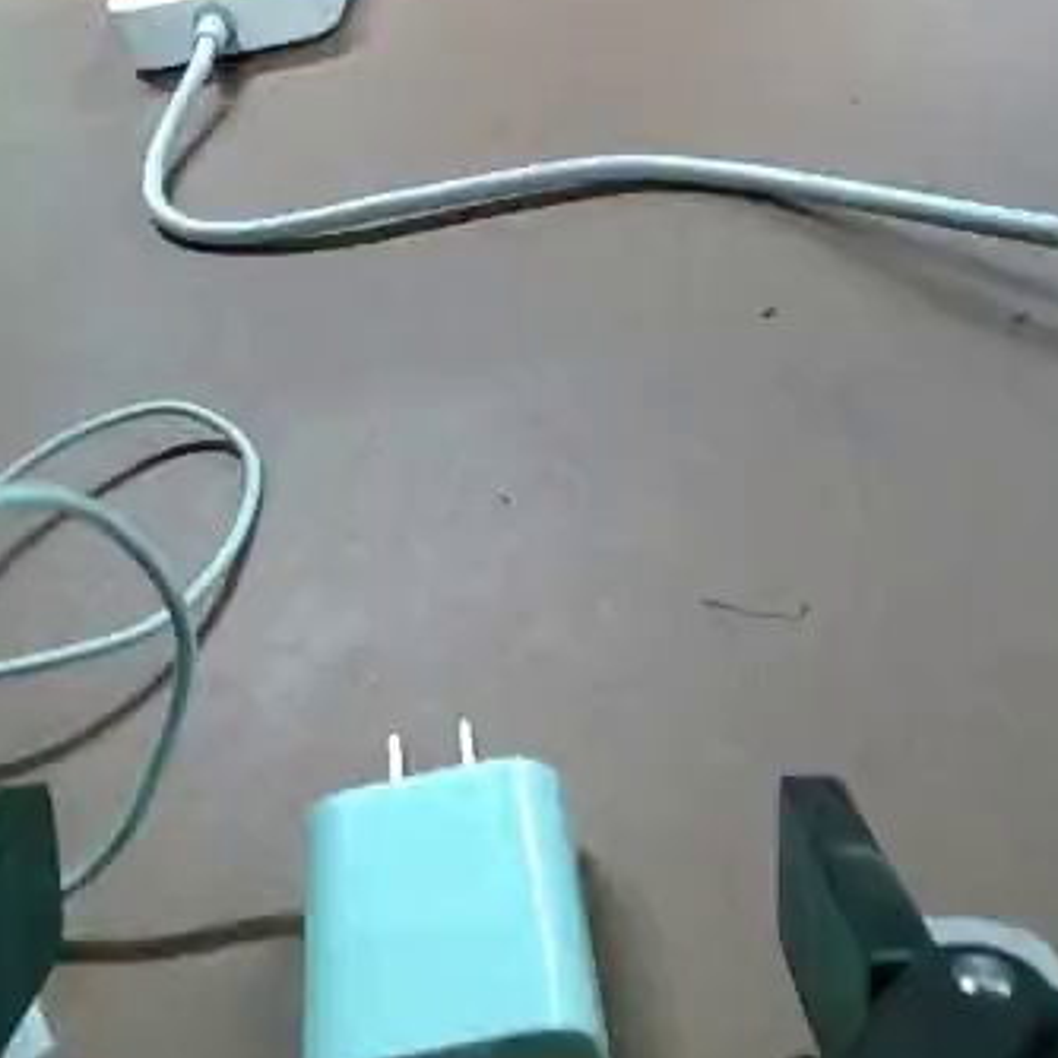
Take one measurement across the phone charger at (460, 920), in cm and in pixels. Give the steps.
Real size ~ 4.2 cm
Endpoints: (305, 920), (590, 920)
Size in pixels = 590 - 305 = 285 px
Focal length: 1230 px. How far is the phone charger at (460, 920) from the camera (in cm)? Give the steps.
Distance = focal length * real size / size in pixels = 1230 * 4.2 / 285 = 18.1 cm
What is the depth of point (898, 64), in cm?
36.5
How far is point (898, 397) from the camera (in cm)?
26.7
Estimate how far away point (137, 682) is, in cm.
25.6
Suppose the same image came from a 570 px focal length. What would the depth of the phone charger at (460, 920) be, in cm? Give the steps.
Distance = focal length * real size / size in pixels = 570 * 4.2 / 285 = 8.4 cm
